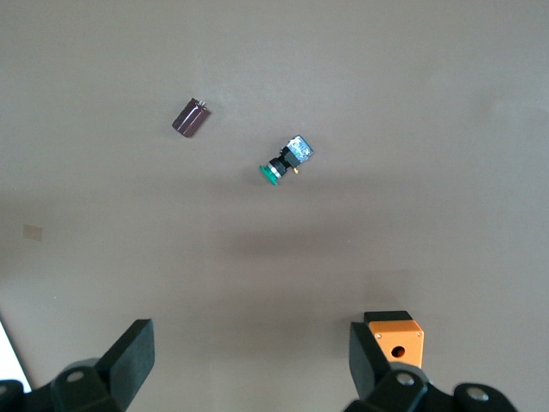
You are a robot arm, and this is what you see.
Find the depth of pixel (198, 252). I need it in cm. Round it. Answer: 55 cm
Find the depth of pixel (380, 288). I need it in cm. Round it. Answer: 56 cm
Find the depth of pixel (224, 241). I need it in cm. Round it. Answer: 54 cm
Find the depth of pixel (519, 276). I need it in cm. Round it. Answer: 56 cm
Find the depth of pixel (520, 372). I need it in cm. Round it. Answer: 60 cm
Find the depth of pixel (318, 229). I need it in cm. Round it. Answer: 54 cm
